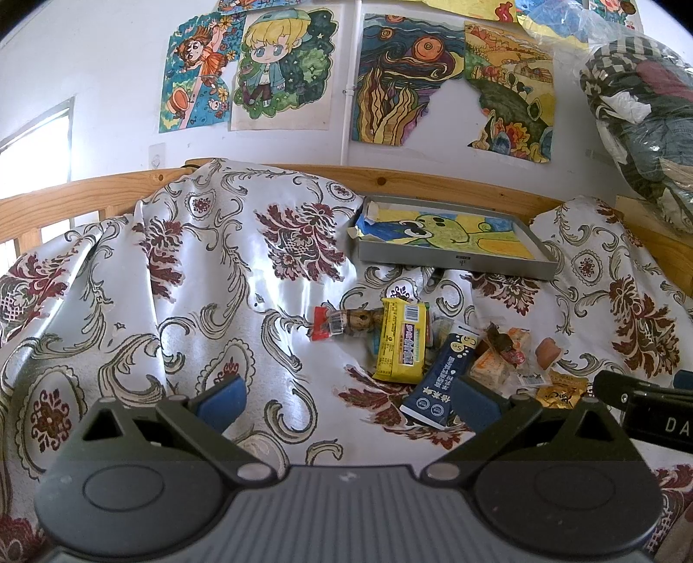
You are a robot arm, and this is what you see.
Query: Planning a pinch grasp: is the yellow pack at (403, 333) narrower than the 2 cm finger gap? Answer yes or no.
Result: no
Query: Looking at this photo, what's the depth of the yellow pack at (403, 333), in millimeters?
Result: 356 mm
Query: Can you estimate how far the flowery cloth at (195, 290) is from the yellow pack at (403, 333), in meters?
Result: 0.247 m
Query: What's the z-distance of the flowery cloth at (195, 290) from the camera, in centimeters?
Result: 35.1 cm
